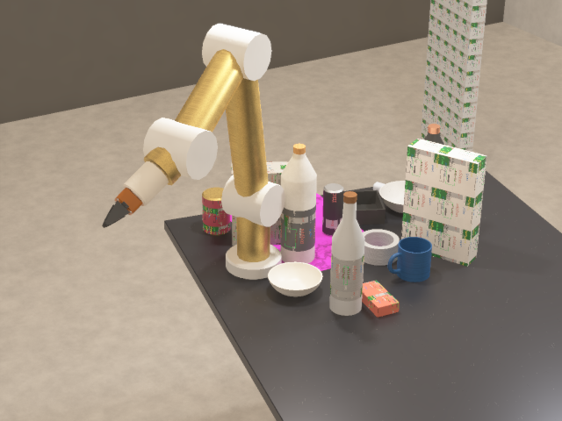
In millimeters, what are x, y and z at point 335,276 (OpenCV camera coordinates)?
(125, 154, 2659)

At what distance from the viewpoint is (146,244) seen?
4.816m

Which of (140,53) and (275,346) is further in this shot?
(140,53)

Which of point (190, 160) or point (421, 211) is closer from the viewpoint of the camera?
point (190, 160)

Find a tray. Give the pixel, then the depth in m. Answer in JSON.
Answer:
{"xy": [370, 208], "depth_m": 3.167}

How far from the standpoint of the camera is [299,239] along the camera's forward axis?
2861 millimetres

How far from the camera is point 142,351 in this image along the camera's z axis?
4125 millimetres

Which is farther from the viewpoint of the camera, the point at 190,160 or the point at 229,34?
the point at 229,34

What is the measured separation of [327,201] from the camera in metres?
2.983

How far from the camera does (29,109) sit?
19.575 feet

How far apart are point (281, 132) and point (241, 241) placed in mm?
3074

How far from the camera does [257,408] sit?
12.590ft

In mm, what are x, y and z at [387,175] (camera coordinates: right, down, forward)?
(505, -164, 5419)

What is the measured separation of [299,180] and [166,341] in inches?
61.76

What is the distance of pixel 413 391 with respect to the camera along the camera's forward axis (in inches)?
95.84

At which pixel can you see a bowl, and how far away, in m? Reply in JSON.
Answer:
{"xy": [295, 278], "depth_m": 2.825}

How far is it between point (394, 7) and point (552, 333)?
4571 mm

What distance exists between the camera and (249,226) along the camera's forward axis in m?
2.791

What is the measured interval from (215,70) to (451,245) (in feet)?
2.651
